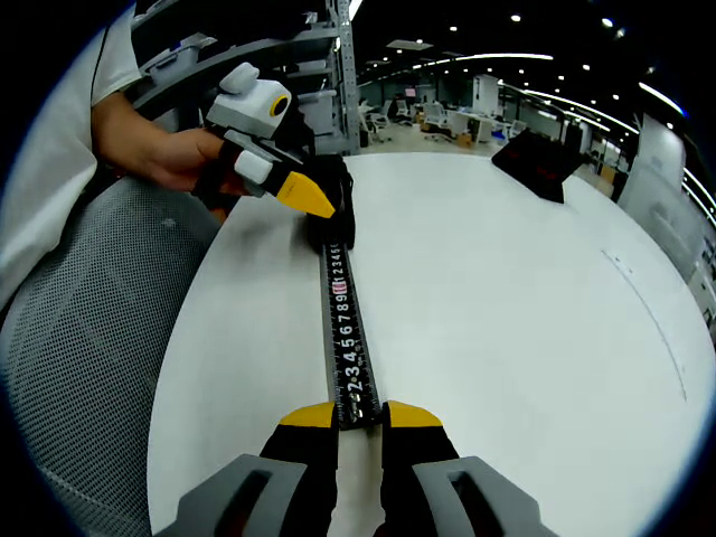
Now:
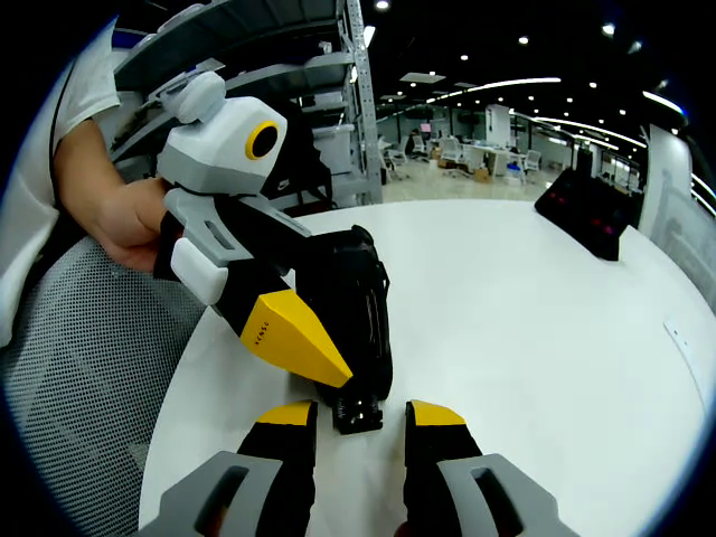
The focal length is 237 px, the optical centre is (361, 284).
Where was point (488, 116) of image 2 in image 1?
[475, 85]
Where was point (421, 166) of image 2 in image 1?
[403, 129]
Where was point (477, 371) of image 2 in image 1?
[413, 242]
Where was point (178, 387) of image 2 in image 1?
[204, 273]
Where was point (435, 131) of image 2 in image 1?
[420, 96]
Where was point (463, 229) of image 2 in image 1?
[420, 172]
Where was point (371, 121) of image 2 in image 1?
[352, 88]
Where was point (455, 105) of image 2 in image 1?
[442, 72]
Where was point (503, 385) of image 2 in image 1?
[432, 250]
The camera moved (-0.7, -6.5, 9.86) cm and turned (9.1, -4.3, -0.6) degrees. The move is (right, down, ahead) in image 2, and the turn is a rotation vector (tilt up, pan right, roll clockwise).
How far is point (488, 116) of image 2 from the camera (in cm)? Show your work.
In image 1: (475, 85)
Lens distortion: too large to triangulate
Depth: about 396.4 cm
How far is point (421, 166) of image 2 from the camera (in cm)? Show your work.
In image 1: (403, 129)
Lens distortion: too large to triangulate
Depth: about 449.9 cm
